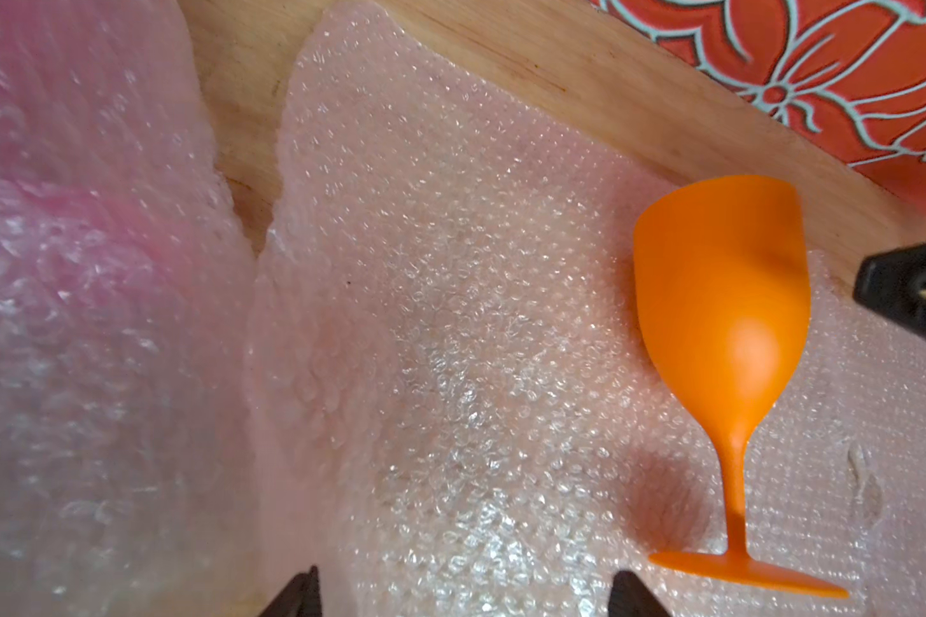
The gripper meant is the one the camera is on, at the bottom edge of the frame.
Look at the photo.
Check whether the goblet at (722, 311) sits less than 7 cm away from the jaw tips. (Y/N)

N

